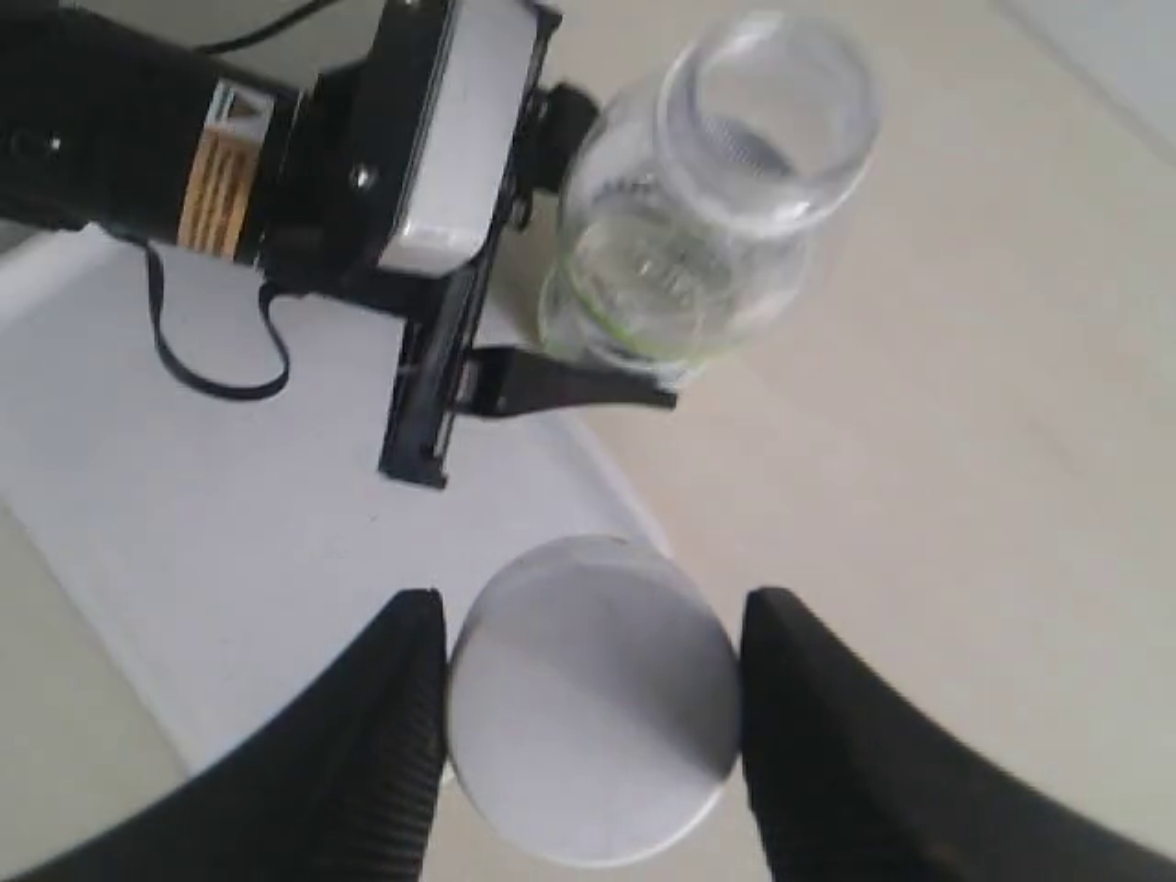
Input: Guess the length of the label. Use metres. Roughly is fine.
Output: 0.04 m
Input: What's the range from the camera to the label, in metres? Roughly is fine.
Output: 0.23 m
